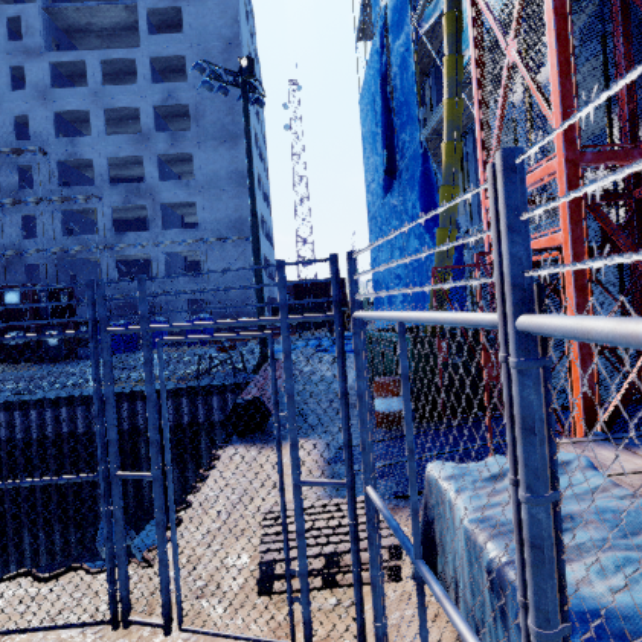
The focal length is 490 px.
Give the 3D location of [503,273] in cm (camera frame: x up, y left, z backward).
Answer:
(12, -48, -124)

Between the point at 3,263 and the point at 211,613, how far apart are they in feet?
139

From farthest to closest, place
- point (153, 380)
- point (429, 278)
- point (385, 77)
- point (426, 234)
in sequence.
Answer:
point (385, 77), point (429, 278), point (426, 234), point (153, 380)

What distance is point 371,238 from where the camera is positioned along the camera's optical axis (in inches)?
1243

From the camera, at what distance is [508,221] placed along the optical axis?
44.5 inches

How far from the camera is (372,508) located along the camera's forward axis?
318cm

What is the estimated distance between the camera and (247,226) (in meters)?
40.2

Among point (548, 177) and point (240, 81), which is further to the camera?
point (240, 81)

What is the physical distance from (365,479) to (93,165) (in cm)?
4342

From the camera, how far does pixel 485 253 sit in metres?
5.85

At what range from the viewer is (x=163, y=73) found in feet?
143

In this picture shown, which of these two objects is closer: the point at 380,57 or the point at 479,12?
the point at 479,12

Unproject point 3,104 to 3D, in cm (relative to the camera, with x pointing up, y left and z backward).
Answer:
(1757, 2548, -3963)

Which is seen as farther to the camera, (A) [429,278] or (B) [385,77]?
(B) [385,77]

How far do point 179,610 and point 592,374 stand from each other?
192 inches

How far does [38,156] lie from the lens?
39.8 m

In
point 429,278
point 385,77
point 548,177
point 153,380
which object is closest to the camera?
point 153,380

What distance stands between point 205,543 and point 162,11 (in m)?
47.2

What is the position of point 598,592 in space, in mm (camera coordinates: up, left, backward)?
(-1284, -1325, -2323)

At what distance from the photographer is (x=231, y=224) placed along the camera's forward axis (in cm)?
4022

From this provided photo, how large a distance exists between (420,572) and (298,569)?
5.00 feet

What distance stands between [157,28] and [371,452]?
50602mm

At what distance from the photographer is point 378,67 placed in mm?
22268
